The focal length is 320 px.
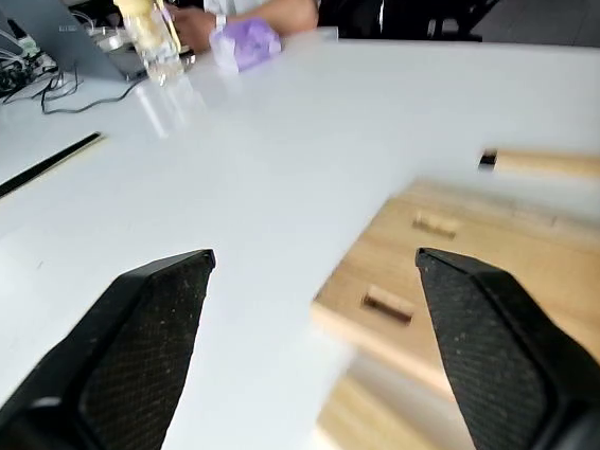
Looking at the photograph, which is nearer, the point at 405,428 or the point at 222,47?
the point at 405,428

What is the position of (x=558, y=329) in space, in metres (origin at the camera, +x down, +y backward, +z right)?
(0.019, -0.056, 0.046)

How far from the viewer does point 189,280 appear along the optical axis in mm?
84

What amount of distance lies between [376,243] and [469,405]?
0.682 feet

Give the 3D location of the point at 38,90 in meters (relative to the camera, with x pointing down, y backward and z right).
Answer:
(-0.381, -0.935, -0.741)

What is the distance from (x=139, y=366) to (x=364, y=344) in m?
0.18

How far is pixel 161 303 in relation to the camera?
2.73 inches

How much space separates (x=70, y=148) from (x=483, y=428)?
0.71 m

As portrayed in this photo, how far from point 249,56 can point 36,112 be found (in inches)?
21.05

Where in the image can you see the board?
(534, 253)

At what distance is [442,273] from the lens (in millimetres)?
83

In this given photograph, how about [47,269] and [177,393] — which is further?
[47,269]

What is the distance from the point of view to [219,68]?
0.79 m

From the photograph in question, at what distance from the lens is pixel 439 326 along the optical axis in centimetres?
8.4

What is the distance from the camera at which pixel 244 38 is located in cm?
69.3

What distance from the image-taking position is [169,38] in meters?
0.71

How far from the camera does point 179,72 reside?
2.555 feet

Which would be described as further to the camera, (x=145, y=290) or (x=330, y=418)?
(x=330, y=418)
